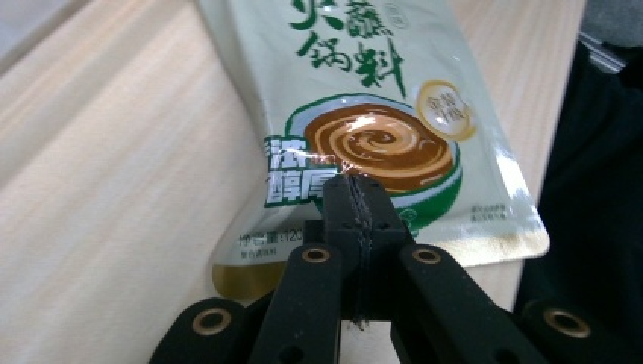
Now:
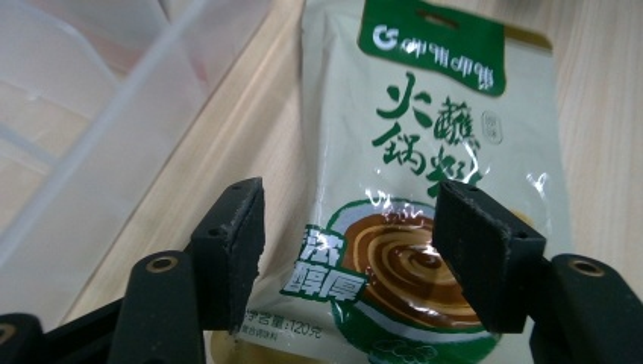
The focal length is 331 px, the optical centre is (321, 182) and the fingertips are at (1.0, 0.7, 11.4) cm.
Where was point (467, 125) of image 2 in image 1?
[375, 18]
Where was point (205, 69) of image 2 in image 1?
out of view
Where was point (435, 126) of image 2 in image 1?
[348, 26]
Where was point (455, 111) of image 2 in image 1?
[360, 8]
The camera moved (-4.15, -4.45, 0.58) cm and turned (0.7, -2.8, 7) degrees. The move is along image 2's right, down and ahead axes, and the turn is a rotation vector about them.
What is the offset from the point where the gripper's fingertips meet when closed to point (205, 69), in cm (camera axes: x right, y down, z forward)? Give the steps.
Match in image 1: out of view, so can't triangulate
Depth by eye ≈ 12.0 cm
Right of the camera = (x - centre x) × depth / focal length = (205 - 321) × 12.0 / 331 = -4.2 cm
Down from the camera = (y - centre y) × depth / focal length = (69 - 182) × 12.0 / 331 = -4.1 cm
Offset = (right, down, depth) - fingertips = (-4.2, -4.1, 12.0) - (1.0, 0.7, 11.4) = (-5.2, -4.8, 0.6) cm
Between the fingers? no
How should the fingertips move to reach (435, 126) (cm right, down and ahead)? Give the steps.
Match in image 1: (348, 26)
Lens distortion: small
Without the rotation = (348, 26) rotated by (-0.7, 2.8, -7) degrees = (345, 27)
Shift in y = 27 - 126 = -99 px
Pixels from centre = 27 - 182 = -155 px
Depth = (focal length × move down - pixels from centre × move ahead) / shift = (331 × (-4.45) - (-155) × 0.58) / (-99) = (-1472.95 - (-89.9)) / (-99) = -1383.05 / (-99) = 14.0 cm
Right of the camera = (x - centre x) × depth / focal length = (435 - 321) × 14.0 / 331 = 4.8 cm
Down from the camera = (y - centre y) × depth / focal length = (126 - 182) × 14.0 / 331 = -2.4 cm
Offset = (right, down, depth) - fingertips = (4.8, -2.4, 14.0) - (1.0, 0.7, 11.4) = (3.8, -3.1, 2.6) cm
Between the fingers? no
